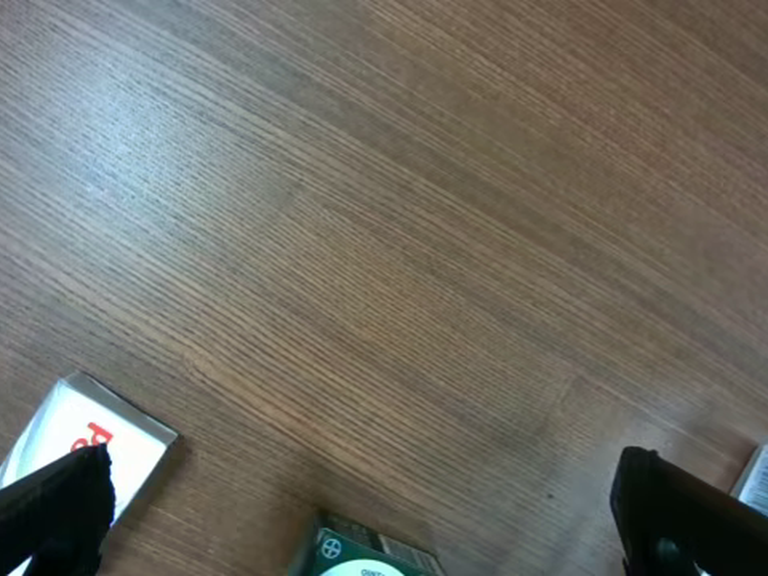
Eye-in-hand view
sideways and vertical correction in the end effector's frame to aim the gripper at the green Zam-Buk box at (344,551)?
left: 8 mm, down: 119 mm
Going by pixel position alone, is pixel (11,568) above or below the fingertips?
below
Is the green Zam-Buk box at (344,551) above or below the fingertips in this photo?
below
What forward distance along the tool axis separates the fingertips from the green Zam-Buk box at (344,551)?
about 73 mm
